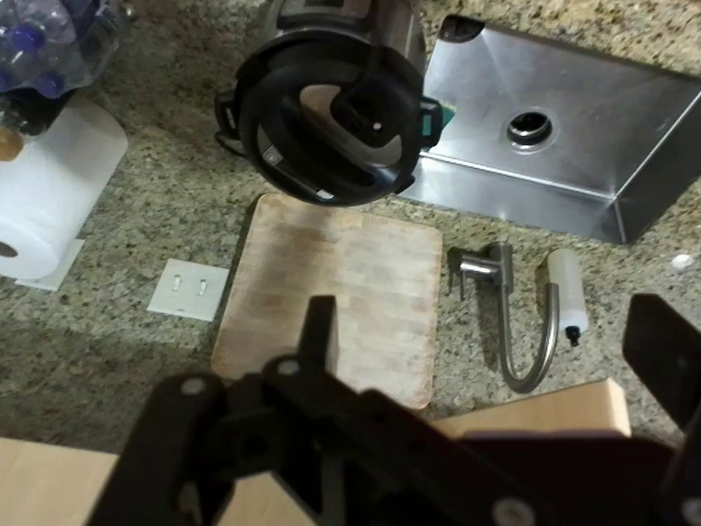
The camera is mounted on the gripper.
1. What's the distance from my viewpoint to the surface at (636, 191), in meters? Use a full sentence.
Seen from the camera, the surface at (636, 191) lies at a depth of 1.092 m.
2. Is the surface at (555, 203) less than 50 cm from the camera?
no
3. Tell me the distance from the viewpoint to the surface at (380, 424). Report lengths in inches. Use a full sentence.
The surface at (380, 424) sits 3.5 in from the camera.
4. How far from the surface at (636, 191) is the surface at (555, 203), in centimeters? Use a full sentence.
In the real scene, the surface at (555, 203) and the surface at (636, 191) are separated by 16.4 cm, point to point.
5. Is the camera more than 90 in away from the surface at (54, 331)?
no
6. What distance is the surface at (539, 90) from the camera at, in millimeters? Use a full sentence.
Along the camera's viewing axis, the surface at (539, 90) is 988 mm out.
